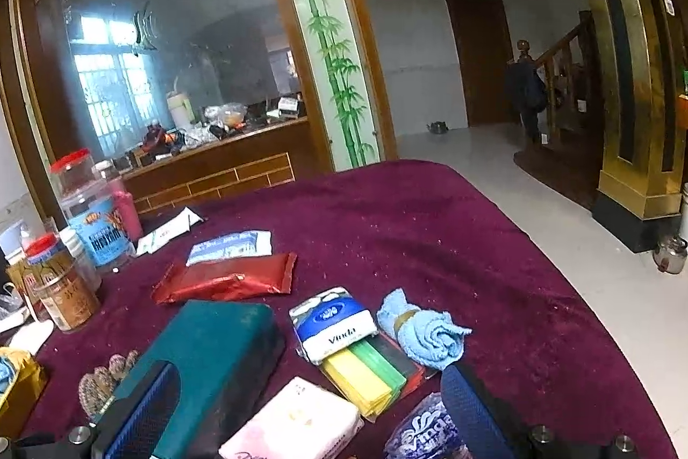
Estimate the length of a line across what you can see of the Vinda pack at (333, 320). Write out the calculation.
True span ≈ 5.1 cm
Opposite edges: (298, 339), (361, 305)
Span in pixels = √((361 - 298)² + (339 - 305)²) = 72 px
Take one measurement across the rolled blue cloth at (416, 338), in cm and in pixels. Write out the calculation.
True span ≈ 3.6 cm
Opposite edges: (407, 357), (432, 309)
Span in pixels = √((432 - 407)² + (357 - 309)²) = 54 px
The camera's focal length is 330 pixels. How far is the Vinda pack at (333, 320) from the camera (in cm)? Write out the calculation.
Depth = focal length × true span / span in pixels = 330 × 5.1 / 72 = 23.4 cm
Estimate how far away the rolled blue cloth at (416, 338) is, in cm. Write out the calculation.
Depth = focal length × true span / span in pixels = 330 × 3.6 / 54 = 22.0 cm
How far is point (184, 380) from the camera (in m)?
0.196
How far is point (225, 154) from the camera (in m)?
1.139
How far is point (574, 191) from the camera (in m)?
1.778
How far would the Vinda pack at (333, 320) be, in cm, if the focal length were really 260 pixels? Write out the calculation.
Depth = focal length × true span / span in pixels = 260 × 5.1 / 72 = 18.4 cm
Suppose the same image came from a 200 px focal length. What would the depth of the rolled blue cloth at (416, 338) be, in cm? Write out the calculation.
Depth = focal length × true span / span in pixels = 200 × 3.6 / 54 = 13.3 cm
